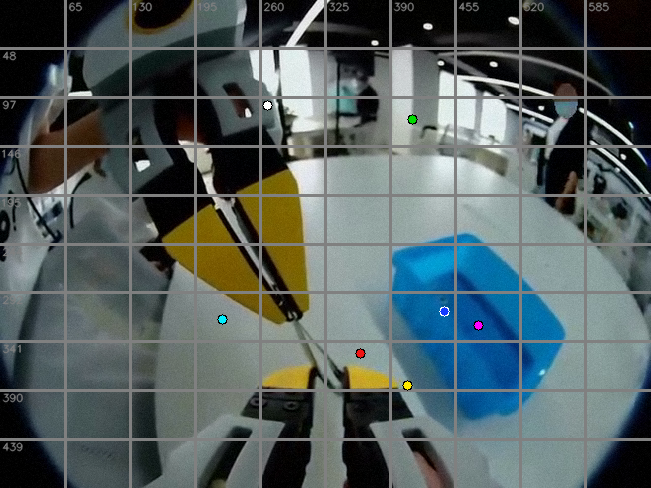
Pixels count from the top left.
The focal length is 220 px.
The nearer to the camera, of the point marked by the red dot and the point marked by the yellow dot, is the point marked by the yellow dot.
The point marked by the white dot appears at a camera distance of 7.2 cm.
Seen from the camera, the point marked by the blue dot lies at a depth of 15.1 cm.
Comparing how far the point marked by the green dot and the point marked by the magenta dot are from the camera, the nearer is the point marked by the magenta dot.
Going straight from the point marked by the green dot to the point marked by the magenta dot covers 371.9 cm.
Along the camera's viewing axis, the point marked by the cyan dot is 21.0 cm out.
